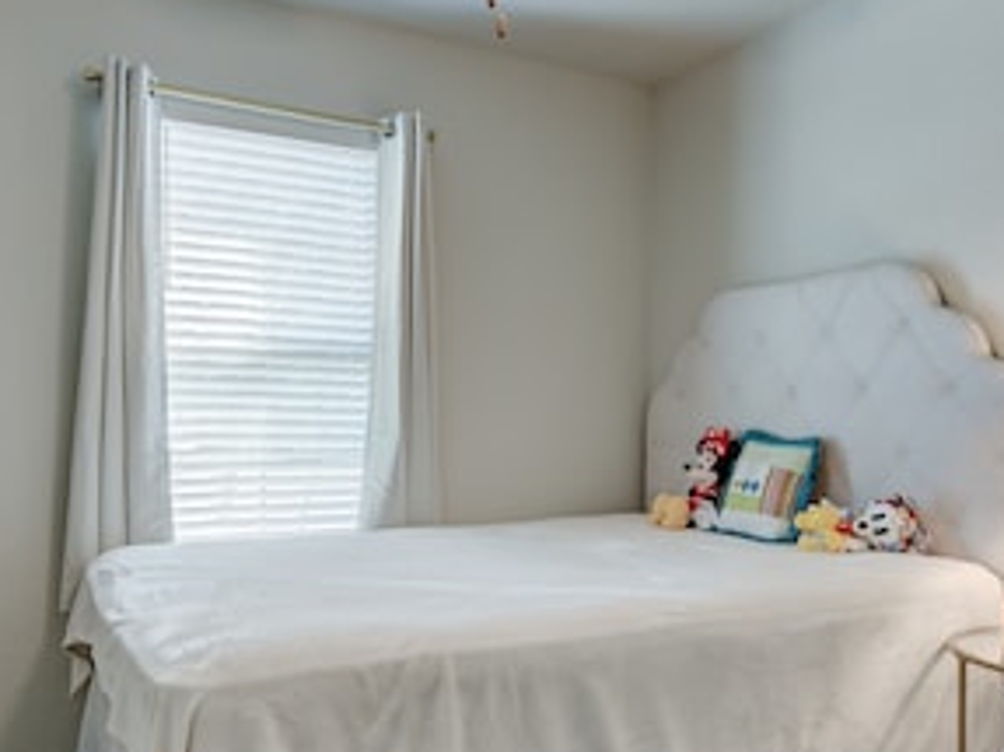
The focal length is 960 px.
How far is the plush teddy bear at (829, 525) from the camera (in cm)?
279.0
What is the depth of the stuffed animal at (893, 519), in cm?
272.1
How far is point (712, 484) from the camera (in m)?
3.35
